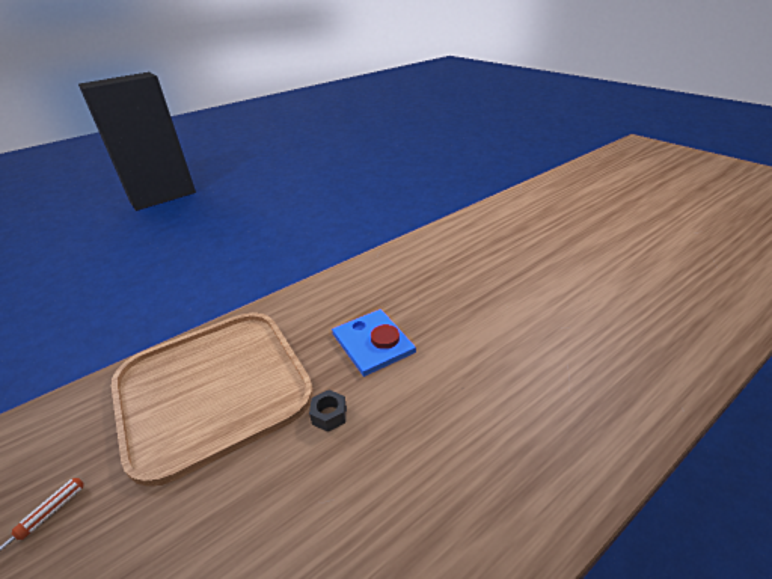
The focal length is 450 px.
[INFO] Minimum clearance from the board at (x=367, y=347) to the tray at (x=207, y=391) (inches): 2.4
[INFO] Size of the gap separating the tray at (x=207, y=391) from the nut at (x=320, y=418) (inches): 0.3
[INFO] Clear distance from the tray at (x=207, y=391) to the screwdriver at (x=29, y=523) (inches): 1.5
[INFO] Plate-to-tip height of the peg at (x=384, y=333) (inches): 0.4
